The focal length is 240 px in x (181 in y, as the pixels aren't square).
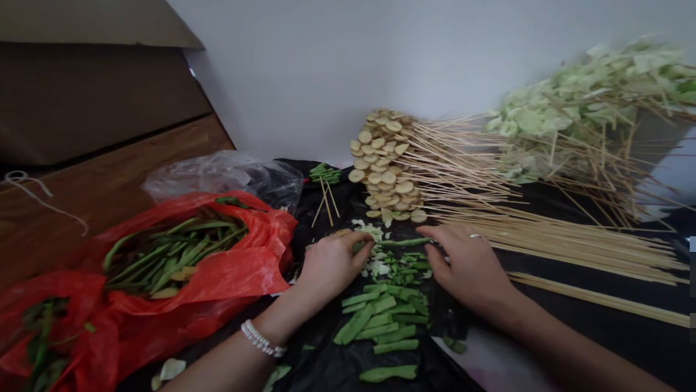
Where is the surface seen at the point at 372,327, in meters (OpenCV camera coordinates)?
(0.029, 0.194, 0.291)

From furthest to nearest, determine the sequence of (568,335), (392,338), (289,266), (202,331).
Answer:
(289,266) → (202,331) → (392,338) → (568,335)

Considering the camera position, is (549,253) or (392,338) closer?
(392,338)

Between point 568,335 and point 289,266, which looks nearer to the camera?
point 568,335

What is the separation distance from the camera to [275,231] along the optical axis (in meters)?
0.346

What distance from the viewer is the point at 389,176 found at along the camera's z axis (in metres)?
0.452

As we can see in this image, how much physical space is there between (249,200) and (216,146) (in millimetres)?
369

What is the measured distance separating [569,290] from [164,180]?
25.66 inches

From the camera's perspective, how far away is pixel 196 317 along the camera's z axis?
323 mm

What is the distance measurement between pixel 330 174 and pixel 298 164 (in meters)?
0.142

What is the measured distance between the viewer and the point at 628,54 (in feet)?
1.110

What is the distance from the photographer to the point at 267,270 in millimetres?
321

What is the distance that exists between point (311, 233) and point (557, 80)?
601 millimetres

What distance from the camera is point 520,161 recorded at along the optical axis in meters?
0.516

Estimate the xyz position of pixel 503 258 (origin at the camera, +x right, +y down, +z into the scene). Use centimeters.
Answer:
(24.1, 12.7, 36.9)

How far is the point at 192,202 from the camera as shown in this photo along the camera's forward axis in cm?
41.7

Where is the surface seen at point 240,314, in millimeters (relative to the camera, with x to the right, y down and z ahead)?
(-132, 193, 337)

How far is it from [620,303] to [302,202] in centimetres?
51.0

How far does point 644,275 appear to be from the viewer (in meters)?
0.301

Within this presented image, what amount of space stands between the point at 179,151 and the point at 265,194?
8.93 inches

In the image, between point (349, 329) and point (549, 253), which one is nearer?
point (349, 329)

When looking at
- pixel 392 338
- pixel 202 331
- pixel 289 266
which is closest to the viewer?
pixel 392 338

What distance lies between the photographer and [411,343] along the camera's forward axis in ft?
0.910
